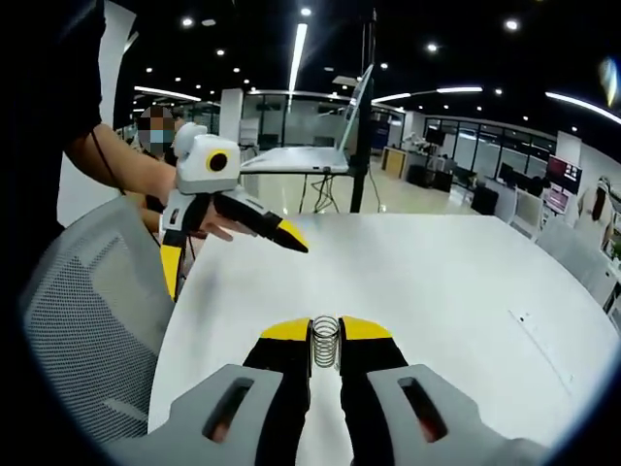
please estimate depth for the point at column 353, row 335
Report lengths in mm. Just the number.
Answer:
87
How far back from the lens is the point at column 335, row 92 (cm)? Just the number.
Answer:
496.1
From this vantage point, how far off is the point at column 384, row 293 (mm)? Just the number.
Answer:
313
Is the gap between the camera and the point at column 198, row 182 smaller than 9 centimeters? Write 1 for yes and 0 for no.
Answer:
0
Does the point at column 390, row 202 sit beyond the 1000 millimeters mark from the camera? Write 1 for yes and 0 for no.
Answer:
1
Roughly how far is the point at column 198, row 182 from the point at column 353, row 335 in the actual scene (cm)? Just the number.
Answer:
21.2
